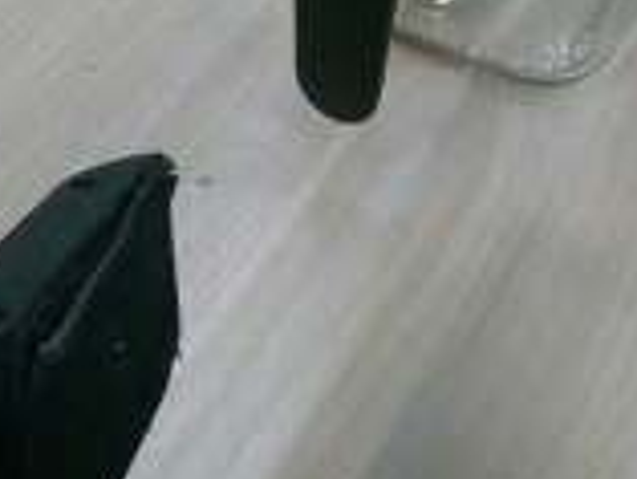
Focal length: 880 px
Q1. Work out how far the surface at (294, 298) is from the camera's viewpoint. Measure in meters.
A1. about 0.159 m

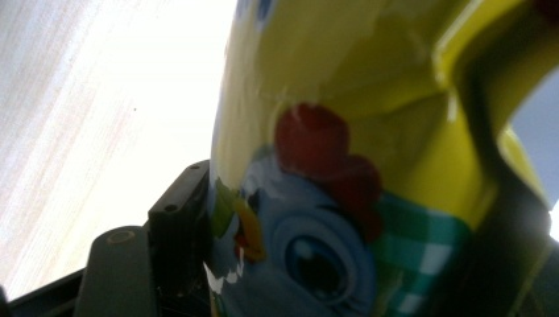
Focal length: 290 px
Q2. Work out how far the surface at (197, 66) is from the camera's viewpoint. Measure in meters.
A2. about 0.231 m

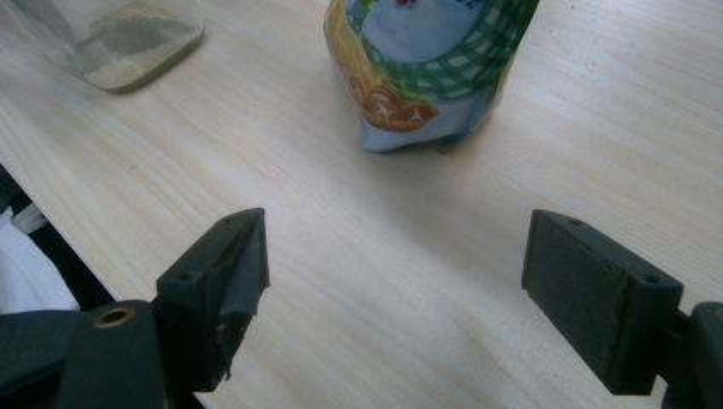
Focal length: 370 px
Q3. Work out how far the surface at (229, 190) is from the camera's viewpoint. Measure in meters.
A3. about 0.160 m

